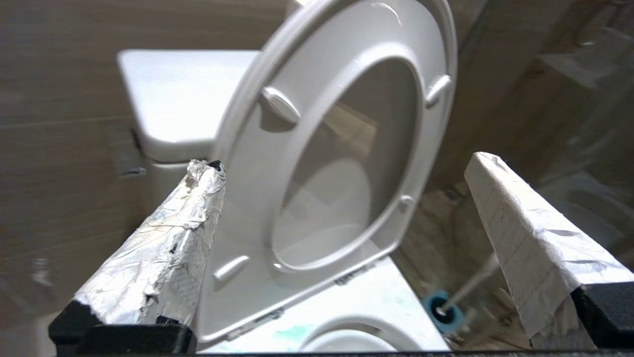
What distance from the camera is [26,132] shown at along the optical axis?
480 millimetres

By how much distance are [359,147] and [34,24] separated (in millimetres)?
438

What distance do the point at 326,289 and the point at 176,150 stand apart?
0.407 metres

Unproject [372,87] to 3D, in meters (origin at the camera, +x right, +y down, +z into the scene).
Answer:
(0.058, -0.099, 0.342)

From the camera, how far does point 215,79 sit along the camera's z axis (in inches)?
15.17

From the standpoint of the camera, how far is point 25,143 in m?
0.489

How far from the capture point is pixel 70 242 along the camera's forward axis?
67.0 centimetres

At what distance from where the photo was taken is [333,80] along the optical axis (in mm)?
288

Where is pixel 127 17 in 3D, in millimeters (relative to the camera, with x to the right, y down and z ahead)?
(-267, -229, 455)

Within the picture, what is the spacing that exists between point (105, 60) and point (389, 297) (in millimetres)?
627

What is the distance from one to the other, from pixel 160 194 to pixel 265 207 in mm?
107

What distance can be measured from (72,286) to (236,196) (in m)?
0.705

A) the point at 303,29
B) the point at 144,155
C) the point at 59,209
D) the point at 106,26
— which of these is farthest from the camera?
the point at 59,209

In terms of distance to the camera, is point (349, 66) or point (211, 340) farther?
point (211, 340)

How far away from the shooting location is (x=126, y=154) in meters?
0.324

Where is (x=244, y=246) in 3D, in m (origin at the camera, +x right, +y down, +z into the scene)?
(-0.083, 0.076, 0.374)

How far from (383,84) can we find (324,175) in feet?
0.443

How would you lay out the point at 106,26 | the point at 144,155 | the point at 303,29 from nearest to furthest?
the point at 303,29
the point at 144,155
the point at 106,26

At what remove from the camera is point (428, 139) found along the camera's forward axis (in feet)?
1.457

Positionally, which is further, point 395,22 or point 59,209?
point 59,209

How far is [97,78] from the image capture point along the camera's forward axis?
0.481m

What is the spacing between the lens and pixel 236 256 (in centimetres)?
37.6

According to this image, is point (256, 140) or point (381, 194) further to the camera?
point (381, 194)
